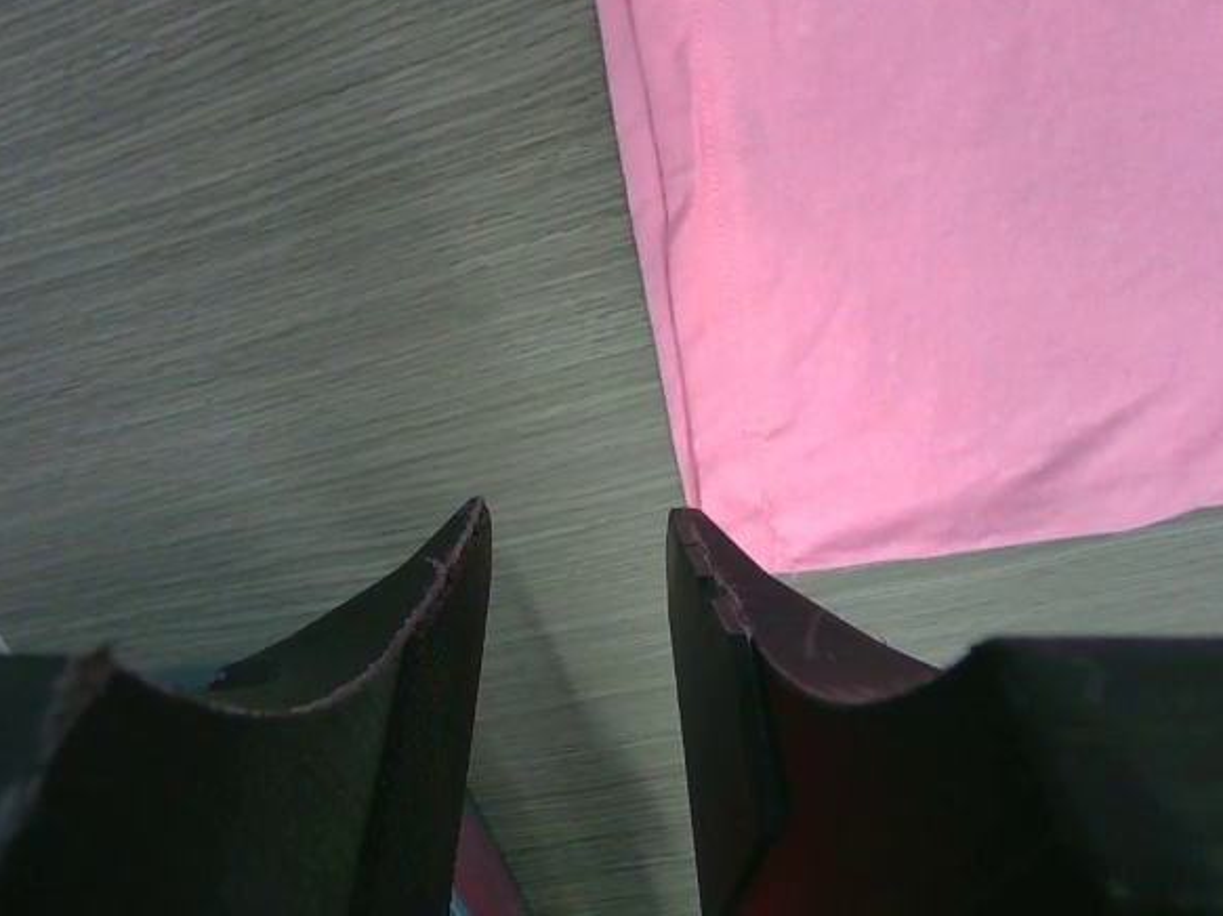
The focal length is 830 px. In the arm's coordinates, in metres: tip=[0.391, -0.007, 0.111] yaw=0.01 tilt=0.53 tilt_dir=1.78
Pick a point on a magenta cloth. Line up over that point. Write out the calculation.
Magenta cloth: at (948, 150)
Spot straight below the gripper: (625, 363)
Error right in the image ≈ 0.082 m
Error up in the image ≈ 0.059 m
Image right, in the arm's axes = (cos(yaw), sin(yaw)) = (cos(0.01), sin(0.01)) = (1.000, 0.010)
Image up, in the arm's axes = (-sin(yaw), cos(yaw)) = (-0.010, 1.000)
Move = error right * image right + error up * image up = 0.082 * (1.000, 0.010) + 0.059 * (-0.010, 1.000) = (0.081, 0.060) m
Target = tip + move = (0.391, -0.007) + (0.081, 0.060) = (0.472, 0.053) m
Distance to move = sqrt(0.081^2 + 0.060^2) = 0.101 m
Lined up before moving (within 0.02 m)? 0.101 >= 0.02, so no
